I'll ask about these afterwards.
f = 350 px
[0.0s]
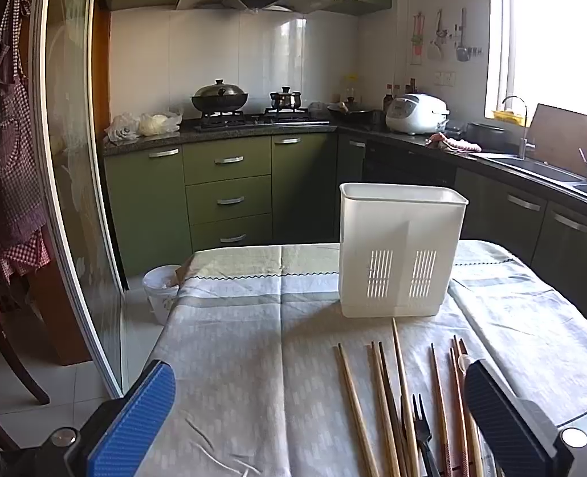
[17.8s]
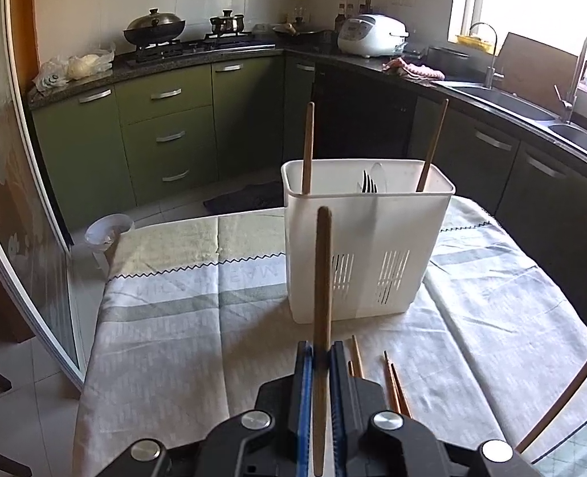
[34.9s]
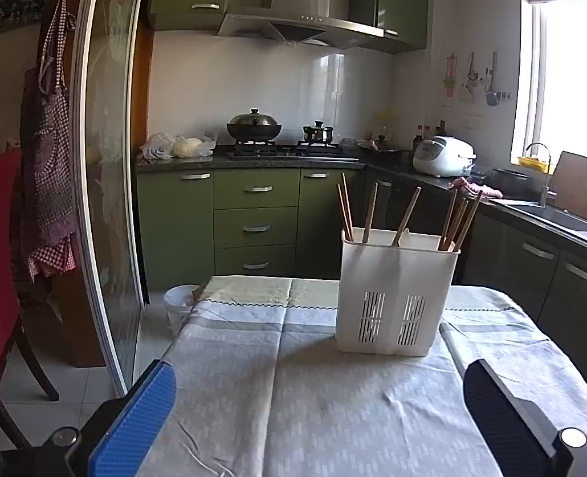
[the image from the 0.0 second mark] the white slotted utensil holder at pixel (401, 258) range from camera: 391 mm
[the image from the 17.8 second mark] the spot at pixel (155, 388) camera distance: 294 mm
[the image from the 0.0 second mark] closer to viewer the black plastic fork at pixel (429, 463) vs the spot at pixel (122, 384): The black plastic fork at pixel (429, 463)
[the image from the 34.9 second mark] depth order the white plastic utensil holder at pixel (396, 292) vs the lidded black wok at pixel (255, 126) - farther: The lidded black wok
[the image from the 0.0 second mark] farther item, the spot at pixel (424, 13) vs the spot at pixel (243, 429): The spot at pixel (424, 13)
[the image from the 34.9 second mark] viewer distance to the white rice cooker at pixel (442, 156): 1615 mm
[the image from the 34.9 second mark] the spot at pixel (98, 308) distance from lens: 878 mm
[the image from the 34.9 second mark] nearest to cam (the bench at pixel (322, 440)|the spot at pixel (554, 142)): The bench at pixel (322, 440)
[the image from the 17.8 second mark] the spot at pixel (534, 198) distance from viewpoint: 814 mm
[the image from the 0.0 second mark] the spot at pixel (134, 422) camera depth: 80 mm
